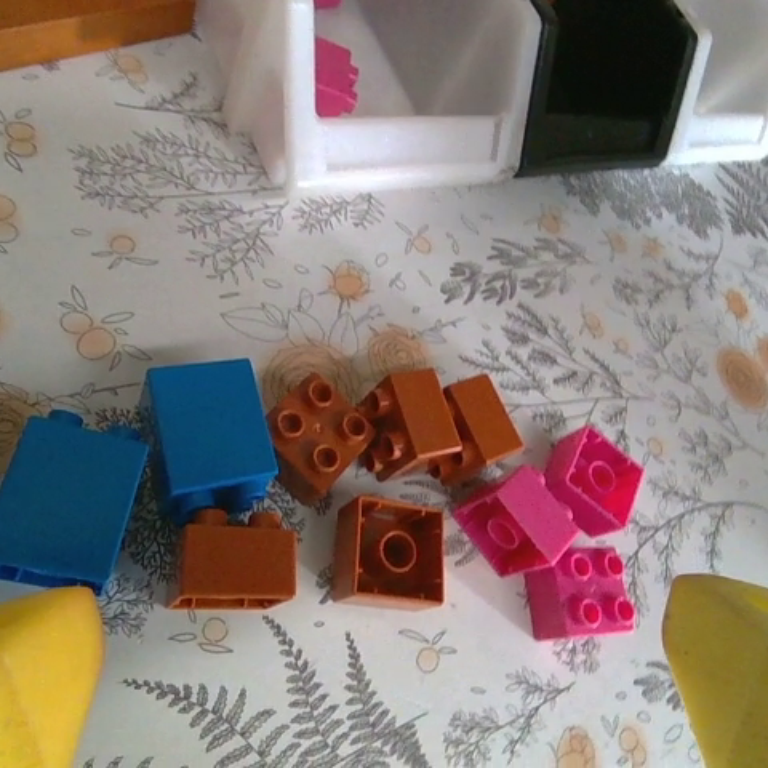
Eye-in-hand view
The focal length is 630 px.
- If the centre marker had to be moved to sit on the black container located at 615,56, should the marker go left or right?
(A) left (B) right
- B
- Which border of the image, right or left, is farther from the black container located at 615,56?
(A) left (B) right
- A
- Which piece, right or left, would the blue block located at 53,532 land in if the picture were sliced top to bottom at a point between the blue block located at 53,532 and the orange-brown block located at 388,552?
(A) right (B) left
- B
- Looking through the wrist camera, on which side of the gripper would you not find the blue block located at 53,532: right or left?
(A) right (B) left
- A
